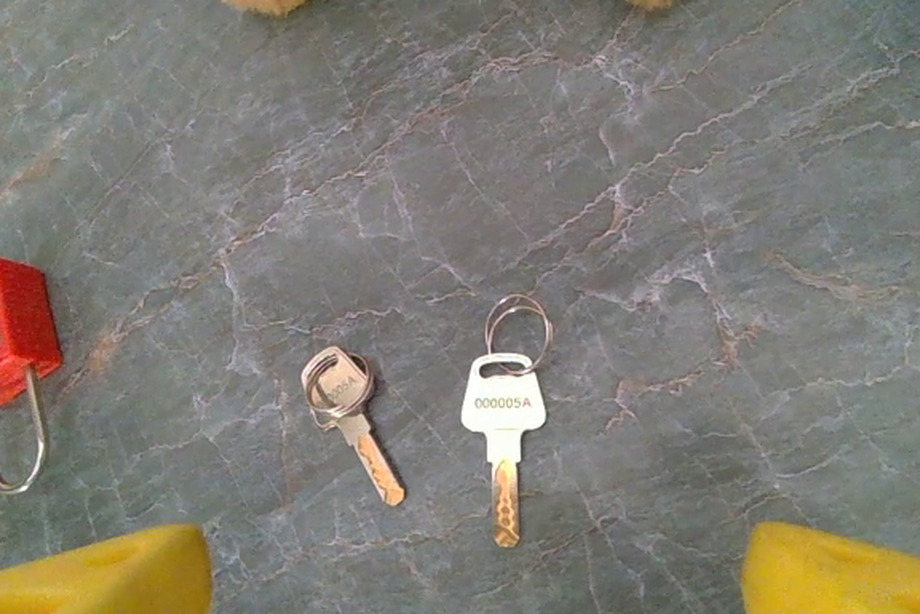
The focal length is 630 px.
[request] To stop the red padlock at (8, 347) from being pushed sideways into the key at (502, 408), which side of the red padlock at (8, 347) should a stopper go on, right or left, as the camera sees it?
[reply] right
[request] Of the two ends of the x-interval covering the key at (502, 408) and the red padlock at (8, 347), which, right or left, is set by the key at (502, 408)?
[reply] right
